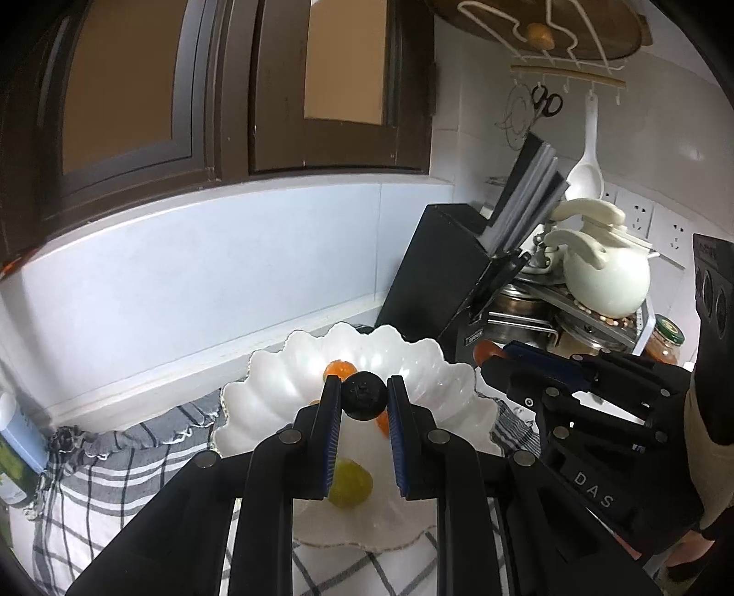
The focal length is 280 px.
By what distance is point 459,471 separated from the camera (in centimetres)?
6.3

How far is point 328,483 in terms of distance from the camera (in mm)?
71

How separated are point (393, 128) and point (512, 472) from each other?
0.524 meters

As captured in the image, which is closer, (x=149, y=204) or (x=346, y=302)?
(x=149, y=204)

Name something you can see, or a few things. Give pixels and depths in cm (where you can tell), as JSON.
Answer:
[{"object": "dark round fruit", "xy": [365, 395], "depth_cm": 11.4}, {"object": "checked cloth", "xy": [115, 482]}, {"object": "white scalloped bowl", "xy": [275, 381], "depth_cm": 32.3}]

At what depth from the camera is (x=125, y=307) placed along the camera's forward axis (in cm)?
23.8

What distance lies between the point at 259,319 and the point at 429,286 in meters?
0.230

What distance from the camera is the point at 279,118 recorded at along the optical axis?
0.310 metres

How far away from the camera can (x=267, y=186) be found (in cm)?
30.7

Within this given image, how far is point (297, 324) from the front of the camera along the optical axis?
0.408 m

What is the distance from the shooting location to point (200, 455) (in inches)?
2.56

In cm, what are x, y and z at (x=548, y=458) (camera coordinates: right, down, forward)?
(7.1, 5.7, 8.1)

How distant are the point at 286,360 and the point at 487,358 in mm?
256

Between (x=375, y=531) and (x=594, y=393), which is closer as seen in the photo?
(x=594, y=393)

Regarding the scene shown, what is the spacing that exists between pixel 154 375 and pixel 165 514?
1.098ft

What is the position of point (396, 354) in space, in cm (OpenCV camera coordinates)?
(4.3, 5.6, 36.7)

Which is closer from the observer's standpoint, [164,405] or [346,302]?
[164,405]

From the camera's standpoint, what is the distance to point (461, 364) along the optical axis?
0.320 meters
